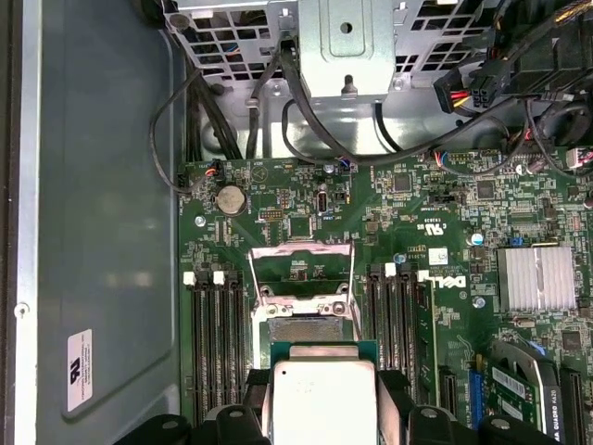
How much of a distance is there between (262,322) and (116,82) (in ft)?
0.567

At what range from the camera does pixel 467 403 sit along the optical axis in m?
0.249

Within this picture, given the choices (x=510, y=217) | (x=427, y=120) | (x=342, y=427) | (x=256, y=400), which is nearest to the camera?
(x=256, y=400)

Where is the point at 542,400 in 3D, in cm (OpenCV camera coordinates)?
(12.3, 8.6, 18.1)

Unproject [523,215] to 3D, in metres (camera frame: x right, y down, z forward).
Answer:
(0.160, -0.008, 0.255)

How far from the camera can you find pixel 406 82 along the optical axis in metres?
0.279

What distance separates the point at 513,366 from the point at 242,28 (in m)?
0.250

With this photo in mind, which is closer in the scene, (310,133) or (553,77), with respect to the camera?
(553,77)

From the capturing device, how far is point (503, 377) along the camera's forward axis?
210 mm

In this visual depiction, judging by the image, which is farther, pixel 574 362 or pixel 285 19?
pixel 574 362

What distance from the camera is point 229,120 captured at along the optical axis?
0.288 m

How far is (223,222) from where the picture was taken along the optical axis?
26.6 cm

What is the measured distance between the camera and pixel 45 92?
134 mm

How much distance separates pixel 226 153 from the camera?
280 millimetres

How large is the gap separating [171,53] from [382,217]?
0.638 ft

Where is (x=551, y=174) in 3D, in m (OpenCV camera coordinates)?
(0.180, -0.037, 0.256)

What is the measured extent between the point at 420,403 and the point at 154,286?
193mm

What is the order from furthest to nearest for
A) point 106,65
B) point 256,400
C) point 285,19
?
point 285,19, point 106,65, point 256,400

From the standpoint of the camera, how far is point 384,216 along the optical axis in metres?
0.260

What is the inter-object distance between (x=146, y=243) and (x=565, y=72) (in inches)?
9.94

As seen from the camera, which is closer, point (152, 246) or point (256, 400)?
point (256, 400)

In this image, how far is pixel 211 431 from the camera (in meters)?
0.098

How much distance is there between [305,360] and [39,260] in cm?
10.2
